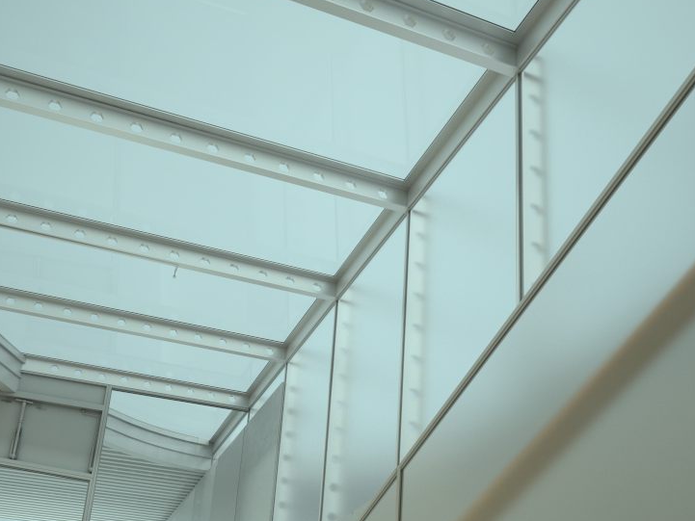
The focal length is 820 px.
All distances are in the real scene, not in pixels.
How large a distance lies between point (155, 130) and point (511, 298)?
3.24 meters

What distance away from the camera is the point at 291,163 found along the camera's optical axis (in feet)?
24.1

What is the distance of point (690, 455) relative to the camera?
128 centimetres

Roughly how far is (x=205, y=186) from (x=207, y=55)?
4.90ft

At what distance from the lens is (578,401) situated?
1.61m

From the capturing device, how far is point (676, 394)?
53.7 inches

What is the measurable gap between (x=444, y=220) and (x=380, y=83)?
3.58 feet

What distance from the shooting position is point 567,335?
1731mm

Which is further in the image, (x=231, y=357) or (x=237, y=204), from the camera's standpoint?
(x=231, y=357)

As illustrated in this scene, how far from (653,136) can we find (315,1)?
4.38 m

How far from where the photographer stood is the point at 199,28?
6.29 meters

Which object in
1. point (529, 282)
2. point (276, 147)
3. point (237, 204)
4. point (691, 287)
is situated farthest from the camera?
point (237, 204)

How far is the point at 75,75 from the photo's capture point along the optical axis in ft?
21.9

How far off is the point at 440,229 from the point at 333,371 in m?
2.28

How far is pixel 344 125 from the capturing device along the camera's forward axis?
7068mm

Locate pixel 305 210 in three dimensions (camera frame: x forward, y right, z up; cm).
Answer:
(802, -39, 43)

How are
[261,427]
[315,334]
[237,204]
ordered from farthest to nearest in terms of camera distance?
[261,427] → [315,334] → [237,204]

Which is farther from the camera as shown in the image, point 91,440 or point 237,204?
point 91,440

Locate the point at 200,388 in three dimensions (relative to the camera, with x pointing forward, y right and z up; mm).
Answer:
(11505, -2063, -1756)

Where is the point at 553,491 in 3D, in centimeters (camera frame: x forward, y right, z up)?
(159, 42, -45)

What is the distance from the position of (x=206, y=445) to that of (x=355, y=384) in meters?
4.20

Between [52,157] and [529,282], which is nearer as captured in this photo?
[529,282]

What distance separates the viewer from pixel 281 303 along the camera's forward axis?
374 inches
